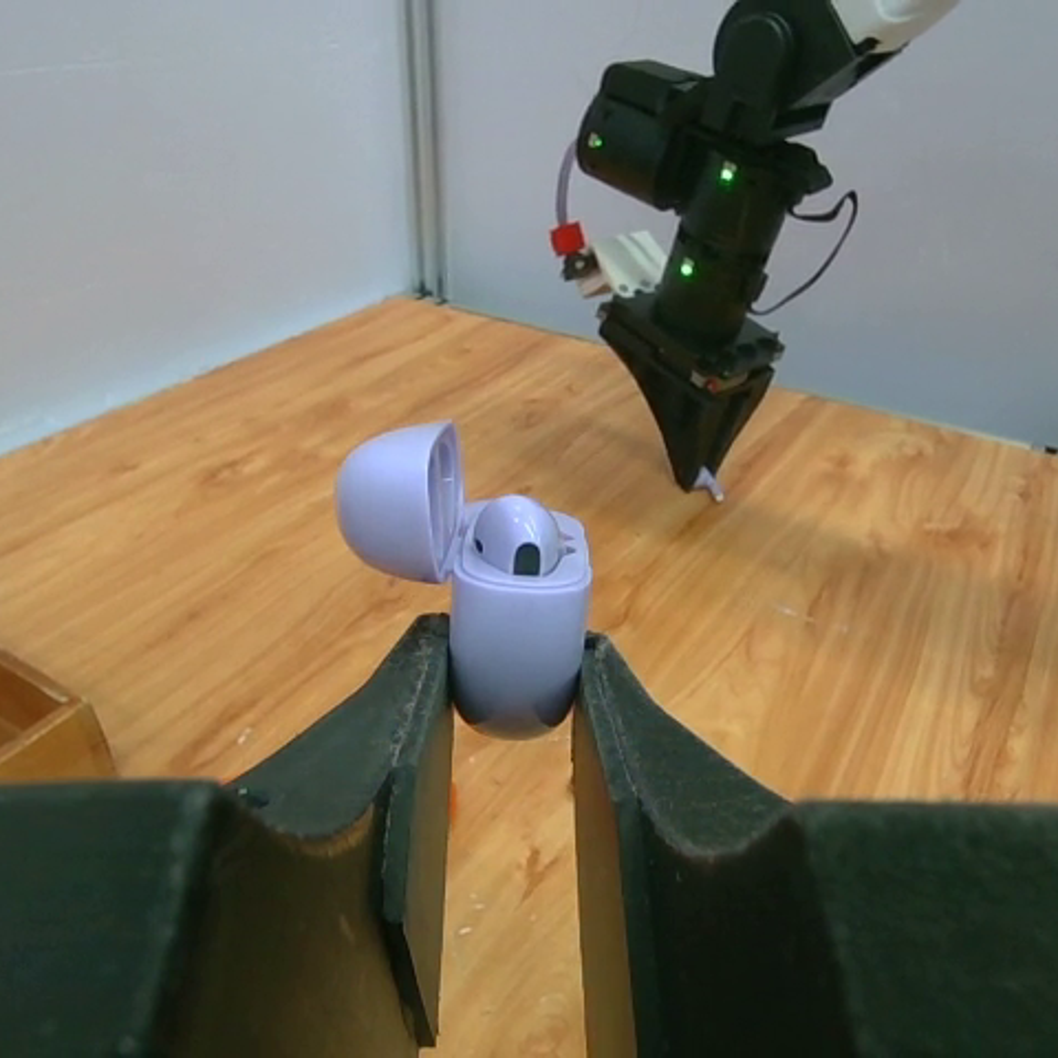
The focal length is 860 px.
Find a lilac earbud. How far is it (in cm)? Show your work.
Location: (512, 556)
Edges: (396, 430), (572, 697)
Span in the image = sqrt((572 - 396)^2 + (697 - 430)^2) = 320 px
True span: about 4.6 cm
Depth = focal length * true span / span in the image = 860 * 4.6 / 320 = 12.4 cm
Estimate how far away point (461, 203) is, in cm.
93.1
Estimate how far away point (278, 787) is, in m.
0.08
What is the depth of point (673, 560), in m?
0.51
